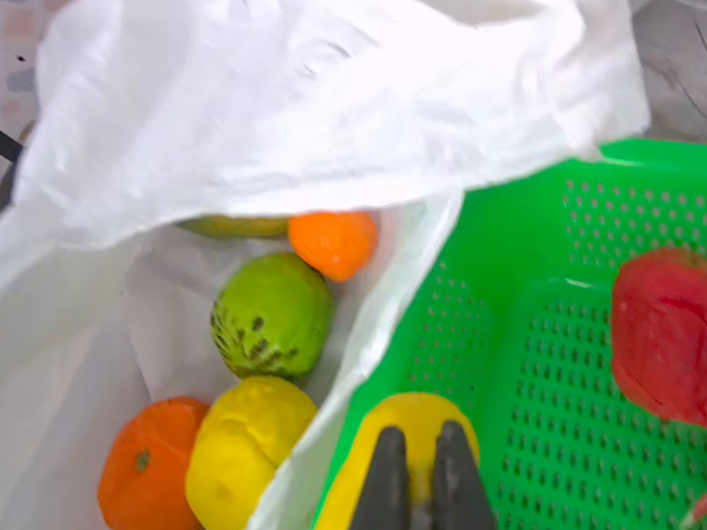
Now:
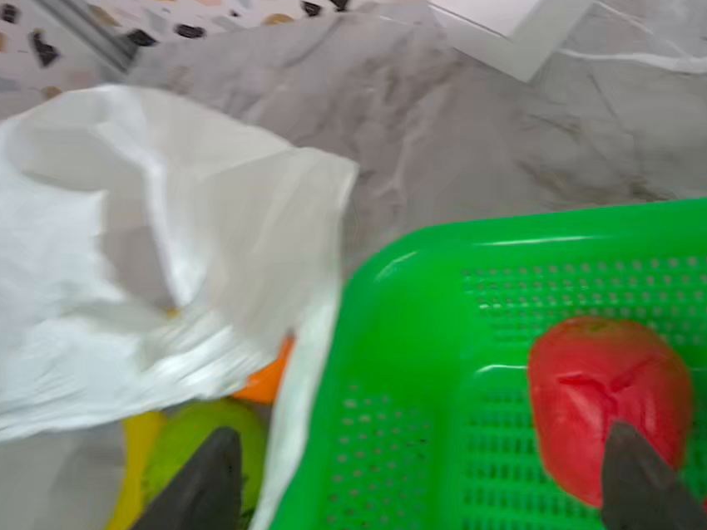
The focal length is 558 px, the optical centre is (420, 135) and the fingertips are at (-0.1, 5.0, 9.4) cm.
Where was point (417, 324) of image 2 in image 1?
[505, 221]
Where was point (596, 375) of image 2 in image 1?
[698, 302]
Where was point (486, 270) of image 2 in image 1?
[593, 184]
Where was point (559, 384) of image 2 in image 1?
[656, 302]
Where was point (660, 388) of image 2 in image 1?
out of view
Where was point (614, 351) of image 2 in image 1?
out of view
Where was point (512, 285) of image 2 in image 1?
[613, 204]
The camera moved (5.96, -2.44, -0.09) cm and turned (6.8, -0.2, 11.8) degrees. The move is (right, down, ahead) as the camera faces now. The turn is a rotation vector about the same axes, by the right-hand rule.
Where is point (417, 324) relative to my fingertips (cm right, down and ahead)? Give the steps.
In image 1: (505, 221)
Lens distortion: small
Without the rotation = (505, 221) rotated by (-6.8, 0.2, -11.8) degrees = (532, 270)
Parallax in x = 532 − 417 = 115 px
Pixels from centre = 532 − 420 = 112 px
Depth = (focal length × move right − pixels from centre × move ahead) ÷ parallax = (558 × 5.96 − 112 × (-0.09)) ÷ 115 = (3325.68 − (-10.08)) ÷ 115 = 3335.76 ÷ 115 = 29.0 cm
Right of the camera ≈ -0.2 cm
Down from the camera ≈ 9.2 cm
From the fingertips = (right, down, depth) − fingertips = (-0.2, 9.2, 29.0) − (-0.1, 5.0, 9.4) = (-0.1, 4.2, 19.6) cm
Would the fingertips close on that exact spot? no
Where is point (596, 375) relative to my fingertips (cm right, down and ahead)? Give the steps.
In image 1: (698, 302)
Lens distortion: small
Without the rotation = (698, 302) rotated by (-6.8, 0.2, -11.8) degrees = (747, 313)
Parallax in x = 747 − 596 = 151 px
Pixels from centre = 747 − 420 = 327 px
Depth = (focal length × move right − pixels from centre × move ahead) ÷ parallax = (558 × 5.96 − 327 × (-0.09)) ÷ 151 = (3325.68 − (-29.43)) ÷ 151 = 3355.11 ÷ 151 = 22.2 cm
Right of the camera ≈ 7.0 cm
Down from the camera ≈ 9.0 cm
From the fingertips = (right, down, depth) − fingertips = (7.0, 9.0, 22.2) − (-0.1, 5.0, 9.4) = (7.1, 4.0, 12.8) cm
Would the fingertips close on that exact spot? no
